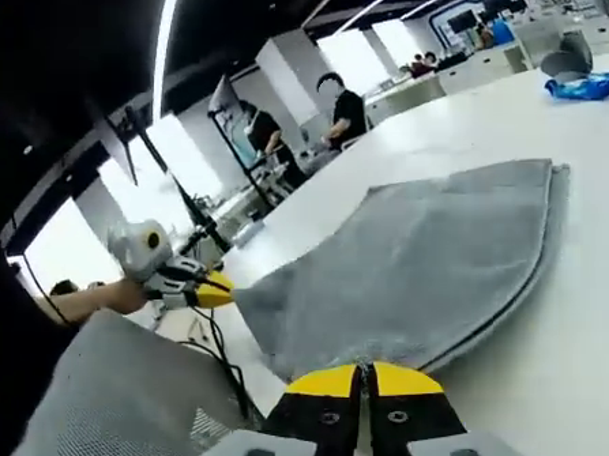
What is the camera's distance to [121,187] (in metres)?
3.88

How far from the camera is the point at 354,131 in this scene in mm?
2351

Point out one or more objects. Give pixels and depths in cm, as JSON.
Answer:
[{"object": "towel", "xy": [429, 266], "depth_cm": 24.8}]

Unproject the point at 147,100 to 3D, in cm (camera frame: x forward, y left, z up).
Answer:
(354.1, 242.9, 187.7)

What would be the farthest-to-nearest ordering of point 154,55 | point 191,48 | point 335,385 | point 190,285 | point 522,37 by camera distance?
point 191,48 → point 154,55 → point 522,37 → point 190,285 → point 335,385

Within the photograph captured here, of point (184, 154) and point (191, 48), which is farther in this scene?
point (184, 154)

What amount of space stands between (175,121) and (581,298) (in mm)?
5146

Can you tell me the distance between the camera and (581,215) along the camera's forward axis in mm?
172

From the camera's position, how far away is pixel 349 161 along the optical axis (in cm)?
95.3

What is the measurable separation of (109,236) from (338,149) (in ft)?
7.50

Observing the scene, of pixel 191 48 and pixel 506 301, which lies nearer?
pixel 506 301

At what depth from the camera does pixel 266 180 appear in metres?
2.43

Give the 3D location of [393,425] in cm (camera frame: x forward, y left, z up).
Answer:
(6.2, -2.2, -5.4)

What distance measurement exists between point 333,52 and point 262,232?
542.0cm

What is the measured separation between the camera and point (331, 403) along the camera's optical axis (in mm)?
76

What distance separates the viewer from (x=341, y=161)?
106.2cm

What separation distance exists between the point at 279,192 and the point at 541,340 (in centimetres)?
247.4

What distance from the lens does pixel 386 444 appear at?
5.5cm
